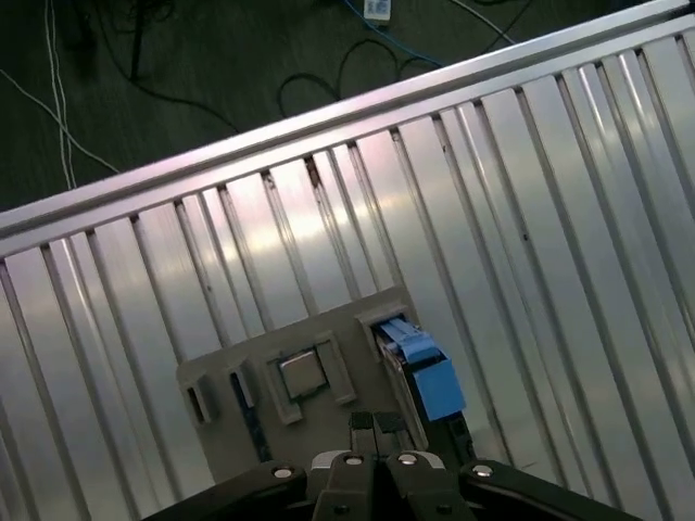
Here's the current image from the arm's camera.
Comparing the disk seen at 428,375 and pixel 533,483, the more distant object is the disk seen at 428,375.
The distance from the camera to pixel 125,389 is 36.7 cm.
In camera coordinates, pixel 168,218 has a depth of 37.2 cm.
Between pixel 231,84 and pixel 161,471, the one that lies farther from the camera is pixel 231,84.
